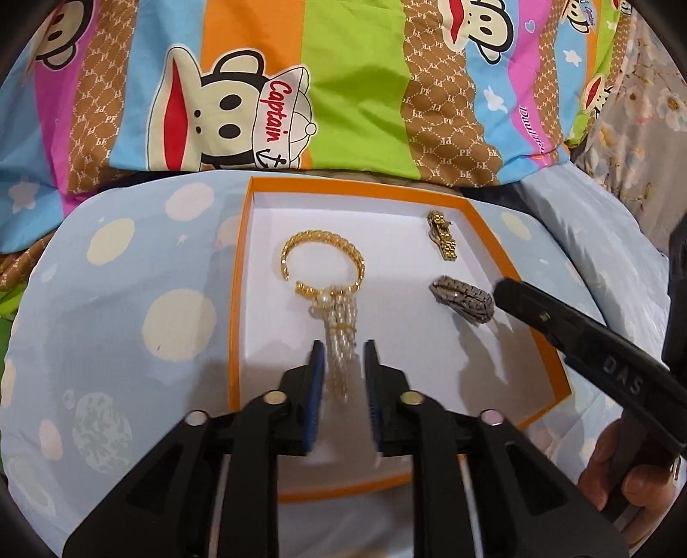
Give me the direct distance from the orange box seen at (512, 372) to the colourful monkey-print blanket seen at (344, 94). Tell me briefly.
Roughly 36.2 cm.
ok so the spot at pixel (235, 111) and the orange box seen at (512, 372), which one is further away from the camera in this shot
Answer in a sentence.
The spot at pixel (235, 111) lies farther out.
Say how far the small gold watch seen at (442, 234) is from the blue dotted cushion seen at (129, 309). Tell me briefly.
Around 26.2 cm, point to point.
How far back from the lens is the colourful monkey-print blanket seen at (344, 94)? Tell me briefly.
28.8 cm, roughly.
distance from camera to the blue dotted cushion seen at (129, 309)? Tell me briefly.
Depth: 13.3 cm.
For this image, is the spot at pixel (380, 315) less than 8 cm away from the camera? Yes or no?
no
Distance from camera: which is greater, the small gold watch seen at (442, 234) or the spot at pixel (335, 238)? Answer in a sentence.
I think the small gold watch seen at (442, 234).
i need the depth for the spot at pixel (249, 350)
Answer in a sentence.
The camera is 13.8 cm from the spot at pixel (249, 350).
